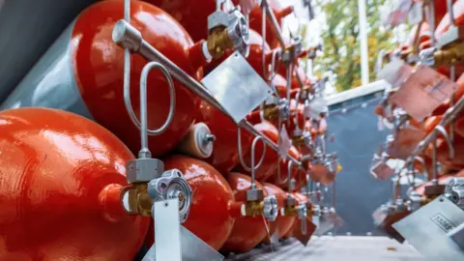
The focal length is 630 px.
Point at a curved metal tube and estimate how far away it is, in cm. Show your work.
Position in the image: (144, 106)
Endpoints: (145, 157), (159, 63)
Apparent span = sqrt((159 - 145)**2 + (157 - 63)**2) = 95 px
Physical span ~ 18.9 cm
Distance from the camera = focal length * physical span / apparent span = 630 * 18.9 / 95 = 125.3 cm
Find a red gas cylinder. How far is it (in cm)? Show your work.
Position in the image: (207, 200)
Endpoints: (188, 157), (224, 242)
Apparent span = sqrt((224 - 188)**2 + (242 - 157)**2) = 92 px
Physical span ~ 25.4 cm
Distance from the camera = focal length * physical span / apparent span = 630 * 25.4 / 92 = 173.9 cm
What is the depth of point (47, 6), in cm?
157.7
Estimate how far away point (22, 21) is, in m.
1.551
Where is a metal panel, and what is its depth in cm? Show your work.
Position in the image: (357, 161)
Endpoints: (355, 98), (361, 233)
Apparent span = sqrt((361 - 355)**2 + (233 - 98)**2) = 135 px
Physical span ~ 100.0 cm
Distance from the camera = focal length * physical span / apparent span = 630 * 100.0 / 135 = 466.7 cm
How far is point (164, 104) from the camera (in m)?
1.507
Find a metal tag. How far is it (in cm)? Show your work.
Position in the image: (237, 86)
Endpoints: (217, 66), (255, 107)
Apparent span = sqrt((255 - 217)**2 + (107 - 66)**2) = 56 px
Physical span ~ 12.8 cm
Distance from the camera = focal length * physical span / apparent span = 630 * 12.8 / 56 = 144.0 cm
